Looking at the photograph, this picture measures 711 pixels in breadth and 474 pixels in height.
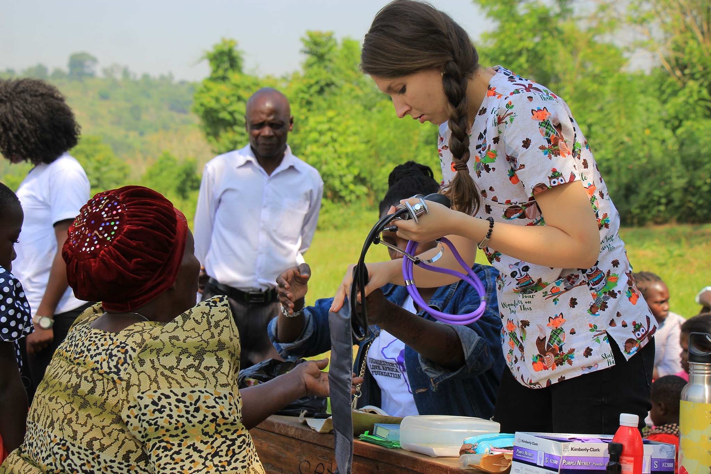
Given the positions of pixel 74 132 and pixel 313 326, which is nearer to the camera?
pixel 313 326

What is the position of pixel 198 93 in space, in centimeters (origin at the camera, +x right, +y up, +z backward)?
(-404, 370, -1644)

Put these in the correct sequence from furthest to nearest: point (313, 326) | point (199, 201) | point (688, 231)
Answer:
point (688, 231), point (199, 201), point (313, 326)

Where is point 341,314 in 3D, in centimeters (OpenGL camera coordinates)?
(-4, -22, -185)

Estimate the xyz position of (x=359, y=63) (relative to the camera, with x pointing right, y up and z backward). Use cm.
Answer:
(1, 54, -198)

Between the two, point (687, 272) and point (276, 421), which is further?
point (687, 272)

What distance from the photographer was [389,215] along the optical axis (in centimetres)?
163

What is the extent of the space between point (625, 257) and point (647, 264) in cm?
959

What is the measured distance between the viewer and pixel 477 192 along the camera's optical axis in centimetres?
184

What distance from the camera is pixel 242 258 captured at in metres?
4.54

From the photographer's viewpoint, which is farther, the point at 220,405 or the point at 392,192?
the point at 392,192

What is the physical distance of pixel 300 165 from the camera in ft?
15.7

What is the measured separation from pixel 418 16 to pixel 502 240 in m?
0.65

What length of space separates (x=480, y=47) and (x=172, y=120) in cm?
6358

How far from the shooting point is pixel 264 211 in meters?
4.62

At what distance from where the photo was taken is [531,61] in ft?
57.1

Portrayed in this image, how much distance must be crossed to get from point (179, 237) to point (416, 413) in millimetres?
1361

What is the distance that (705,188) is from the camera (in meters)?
13.4

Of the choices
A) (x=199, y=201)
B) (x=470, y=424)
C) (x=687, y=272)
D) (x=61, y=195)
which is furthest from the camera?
(x=687, y=272)

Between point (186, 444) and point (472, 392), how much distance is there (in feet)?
4.41

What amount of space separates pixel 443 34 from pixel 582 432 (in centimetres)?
116

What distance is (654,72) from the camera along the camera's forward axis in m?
17.1

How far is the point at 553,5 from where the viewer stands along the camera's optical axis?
17.6 metres
